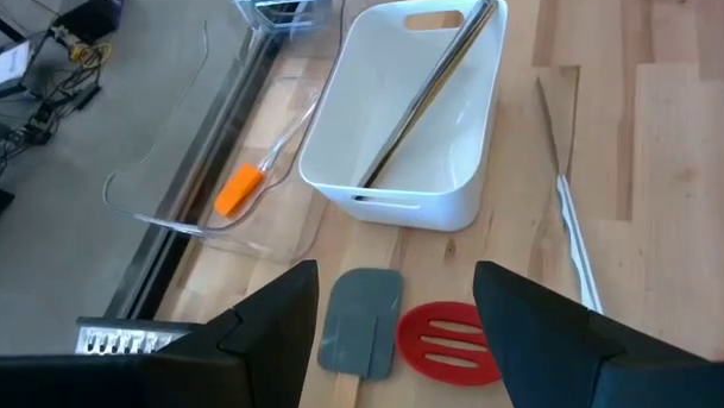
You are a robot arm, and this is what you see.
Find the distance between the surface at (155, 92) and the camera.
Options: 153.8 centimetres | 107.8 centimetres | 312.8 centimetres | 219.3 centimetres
219.3 centimetres
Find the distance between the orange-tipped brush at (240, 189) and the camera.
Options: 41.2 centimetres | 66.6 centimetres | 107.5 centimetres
41.2 centimetres
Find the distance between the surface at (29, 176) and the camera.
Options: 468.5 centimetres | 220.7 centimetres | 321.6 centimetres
220.7 centimetres
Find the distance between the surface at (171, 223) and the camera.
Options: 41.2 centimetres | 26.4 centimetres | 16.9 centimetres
41.2 centimetres
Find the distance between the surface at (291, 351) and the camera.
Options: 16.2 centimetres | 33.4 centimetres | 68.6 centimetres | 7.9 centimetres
7.9 centimetres
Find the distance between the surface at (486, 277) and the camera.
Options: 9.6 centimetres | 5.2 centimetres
9.6 centimetres
